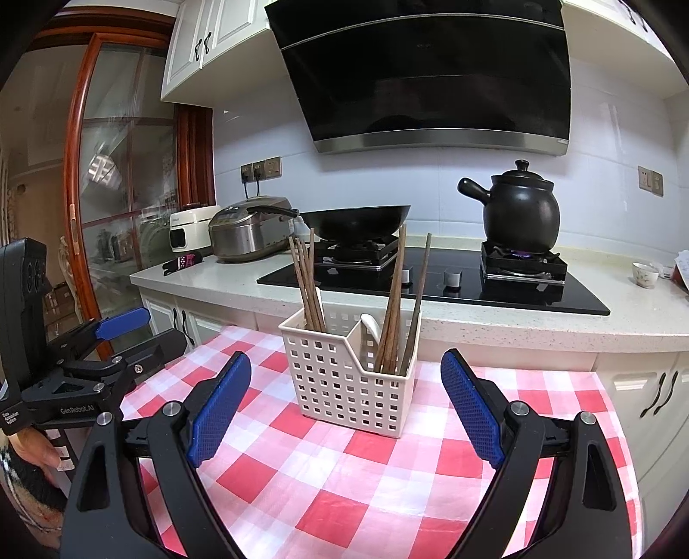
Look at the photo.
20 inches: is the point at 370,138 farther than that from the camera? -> yes
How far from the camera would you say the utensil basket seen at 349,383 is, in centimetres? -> 28.0 centimetres
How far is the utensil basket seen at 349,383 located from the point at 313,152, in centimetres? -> 99.3 centimetres
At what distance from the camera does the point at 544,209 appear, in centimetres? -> 44.9 centimetres
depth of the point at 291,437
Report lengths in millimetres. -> 298 millimetres
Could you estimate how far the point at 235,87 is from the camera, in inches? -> 37.1 inches
